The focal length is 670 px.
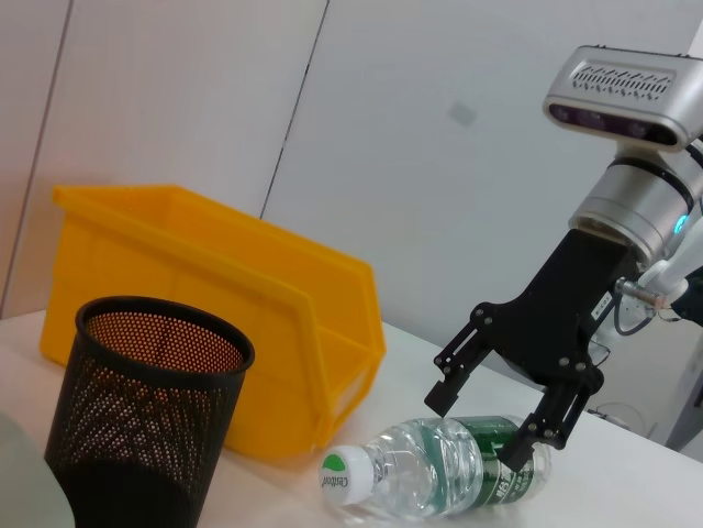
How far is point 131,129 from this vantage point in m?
0.553

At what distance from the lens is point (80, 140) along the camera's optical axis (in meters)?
0.503

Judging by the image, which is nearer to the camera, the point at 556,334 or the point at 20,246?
the point at 556,334

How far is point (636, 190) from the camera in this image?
38.6cm

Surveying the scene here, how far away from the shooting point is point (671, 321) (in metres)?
2.031

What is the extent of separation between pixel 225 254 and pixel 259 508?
22.1cm

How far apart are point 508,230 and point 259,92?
321mm

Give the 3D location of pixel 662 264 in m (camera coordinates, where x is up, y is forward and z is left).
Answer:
(0.006, 1.746, -0.824)

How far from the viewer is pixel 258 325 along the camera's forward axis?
1.312 ft

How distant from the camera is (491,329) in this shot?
40.4cm

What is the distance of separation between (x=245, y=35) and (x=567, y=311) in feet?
1.435

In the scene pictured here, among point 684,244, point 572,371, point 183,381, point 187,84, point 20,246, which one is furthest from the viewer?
point 684,244

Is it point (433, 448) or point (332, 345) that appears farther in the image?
point (332, 345)

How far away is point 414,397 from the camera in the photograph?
0.614m

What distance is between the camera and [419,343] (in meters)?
0.774

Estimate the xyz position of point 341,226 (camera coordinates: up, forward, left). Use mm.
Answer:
(51, 836, 4)

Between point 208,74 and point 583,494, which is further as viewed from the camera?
point 208,74

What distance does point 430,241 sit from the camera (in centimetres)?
80.4

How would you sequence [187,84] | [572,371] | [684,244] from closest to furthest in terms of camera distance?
[572,371] < [187,84] < [684,244]

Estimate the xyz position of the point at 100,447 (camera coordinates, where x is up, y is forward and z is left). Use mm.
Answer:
(-78, 291, 105)

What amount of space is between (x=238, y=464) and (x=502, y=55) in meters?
0.547

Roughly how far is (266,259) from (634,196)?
0.273 m

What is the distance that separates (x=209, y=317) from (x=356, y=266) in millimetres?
182
